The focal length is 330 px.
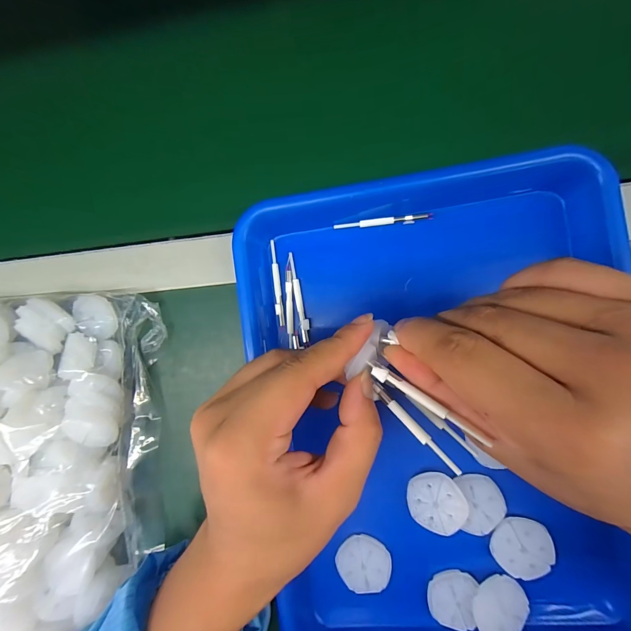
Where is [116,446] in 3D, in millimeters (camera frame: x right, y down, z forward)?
(-152, 100, 255)

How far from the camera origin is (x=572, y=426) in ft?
0.34

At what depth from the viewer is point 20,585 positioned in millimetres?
233

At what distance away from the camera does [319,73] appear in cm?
70.9

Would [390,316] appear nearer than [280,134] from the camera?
Yes

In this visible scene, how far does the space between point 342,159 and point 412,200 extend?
638 millimetres

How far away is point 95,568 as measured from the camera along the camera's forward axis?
0.25 m

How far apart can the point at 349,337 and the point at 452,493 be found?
0.15m

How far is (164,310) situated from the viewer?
27.3cm

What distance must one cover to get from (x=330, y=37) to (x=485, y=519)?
839 millimetres

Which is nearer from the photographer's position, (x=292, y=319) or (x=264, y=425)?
(x=264, y=425)

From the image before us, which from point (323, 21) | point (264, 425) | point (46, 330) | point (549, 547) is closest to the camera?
point (264, 425)

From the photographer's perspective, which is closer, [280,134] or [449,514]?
[449,514]

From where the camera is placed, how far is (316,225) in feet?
0.82

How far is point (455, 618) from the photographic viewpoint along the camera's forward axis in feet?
0.77

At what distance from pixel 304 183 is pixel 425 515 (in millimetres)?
760

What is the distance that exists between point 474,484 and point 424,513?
0.04 meters

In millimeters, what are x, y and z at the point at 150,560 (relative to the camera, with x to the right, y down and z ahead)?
(-110, 163, 224)

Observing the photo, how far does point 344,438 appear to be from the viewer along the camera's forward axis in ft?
0.53

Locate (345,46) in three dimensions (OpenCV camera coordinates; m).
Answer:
(0.060, -0.553, 0.679)

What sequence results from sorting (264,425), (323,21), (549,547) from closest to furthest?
(264,425) → (549,547) → (323,21)

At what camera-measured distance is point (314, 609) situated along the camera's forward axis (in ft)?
0.81

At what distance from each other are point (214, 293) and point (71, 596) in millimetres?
241
